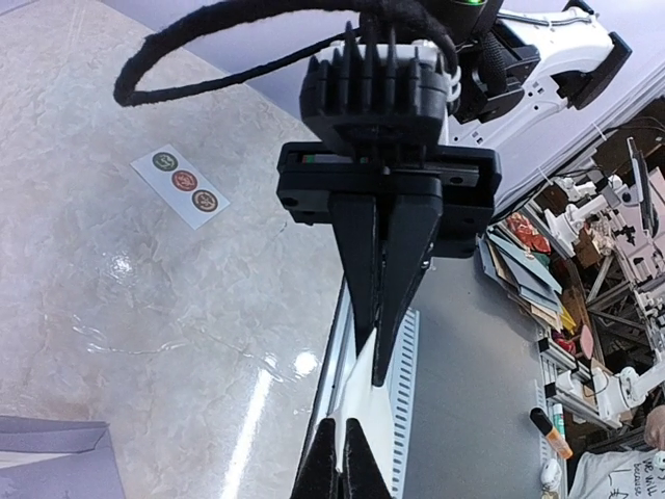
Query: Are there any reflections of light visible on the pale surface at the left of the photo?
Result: Yes, bright reflections of light are visible on the glossy surface.
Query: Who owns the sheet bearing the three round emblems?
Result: The photo cannot show that.
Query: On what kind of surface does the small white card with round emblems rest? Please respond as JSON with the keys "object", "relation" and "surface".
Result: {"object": "small white card with round emblems", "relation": "on", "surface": "glossy marble-patterned surface"}
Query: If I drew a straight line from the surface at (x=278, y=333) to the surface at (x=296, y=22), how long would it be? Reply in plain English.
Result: Going straight from the surface at (x=278, y=333) to the surface at (x=296, y=22) covers 20 in.
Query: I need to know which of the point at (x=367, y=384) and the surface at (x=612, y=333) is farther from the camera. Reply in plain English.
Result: Of the point at (x=367, y=384) and the surface at (x=612, y=333), the one sitting further away is the surface at (x=612, y=333).
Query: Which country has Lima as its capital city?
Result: Lima is the capital city of Peru.
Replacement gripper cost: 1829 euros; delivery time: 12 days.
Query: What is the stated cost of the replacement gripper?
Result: 1829 euros
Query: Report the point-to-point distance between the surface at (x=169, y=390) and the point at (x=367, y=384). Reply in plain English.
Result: Between the surface at (x=169, y=390) and the point at (x=367, y=384), the distance is 9 in.
